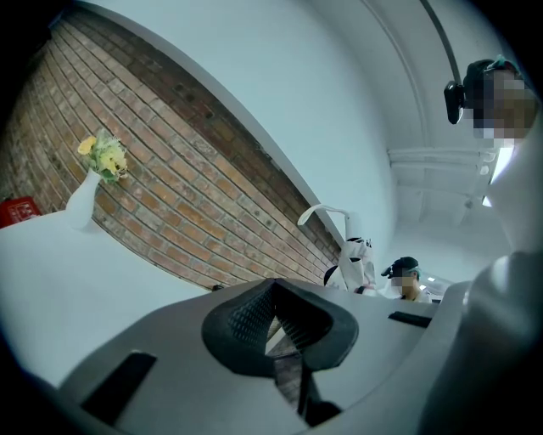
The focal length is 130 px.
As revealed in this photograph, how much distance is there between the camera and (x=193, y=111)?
36.9 centimetres

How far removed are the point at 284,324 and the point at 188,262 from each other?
1.750 feet

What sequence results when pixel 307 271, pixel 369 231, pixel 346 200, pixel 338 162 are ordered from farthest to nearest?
pixel 369 231
pixel 307 271
pixel 346 200
pixel 338 162

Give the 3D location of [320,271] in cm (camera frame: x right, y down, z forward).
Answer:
(39.4, 45.0, 97.0)

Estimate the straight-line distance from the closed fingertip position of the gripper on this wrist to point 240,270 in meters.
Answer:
0.559

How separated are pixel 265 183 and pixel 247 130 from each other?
0.253 metres

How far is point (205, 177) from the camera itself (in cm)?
45.2

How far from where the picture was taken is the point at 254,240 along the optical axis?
61.2cm

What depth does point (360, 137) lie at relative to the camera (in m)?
0.729

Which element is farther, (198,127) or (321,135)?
(321,135)

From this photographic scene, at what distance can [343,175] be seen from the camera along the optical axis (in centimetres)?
67.6

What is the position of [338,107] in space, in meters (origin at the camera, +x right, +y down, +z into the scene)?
(0.393, -0.644, 0.570)

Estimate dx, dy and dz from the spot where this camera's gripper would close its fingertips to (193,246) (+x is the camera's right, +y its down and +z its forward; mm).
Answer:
(-331, 70, 359)

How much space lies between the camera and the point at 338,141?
1.997 ft

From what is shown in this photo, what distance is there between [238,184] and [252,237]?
0.252 metres

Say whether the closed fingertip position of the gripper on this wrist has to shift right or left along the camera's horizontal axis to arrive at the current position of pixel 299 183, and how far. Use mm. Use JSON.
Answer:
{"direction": "right", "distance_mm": 120}

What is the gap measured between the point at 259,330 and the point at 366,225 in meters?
1.257

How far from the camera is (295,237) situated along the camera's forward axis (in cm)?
74.8

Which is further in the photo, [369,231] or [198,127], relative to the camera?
[369,231]

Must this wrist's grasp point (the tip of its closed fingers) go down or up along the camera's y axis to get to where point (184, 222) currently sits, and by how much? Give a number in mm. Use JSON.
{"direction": "up", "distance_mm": 32}

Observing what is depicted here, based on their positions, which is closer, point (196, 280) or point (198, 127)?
point (198, 127)

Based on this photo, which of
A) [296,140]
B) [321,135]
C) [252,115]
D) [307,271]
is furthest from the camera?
[307,271]

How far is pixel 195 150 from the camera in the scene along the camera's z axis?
412 millimetres

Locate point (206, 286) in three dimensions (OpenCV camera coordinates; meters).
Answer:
(-0.307, 0.329, 0.520)

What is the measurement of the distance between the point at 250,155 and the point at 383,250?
93.51 inches

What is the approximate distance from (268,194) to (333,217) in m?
0.387

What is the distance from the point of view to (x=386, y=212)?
4.517 feet
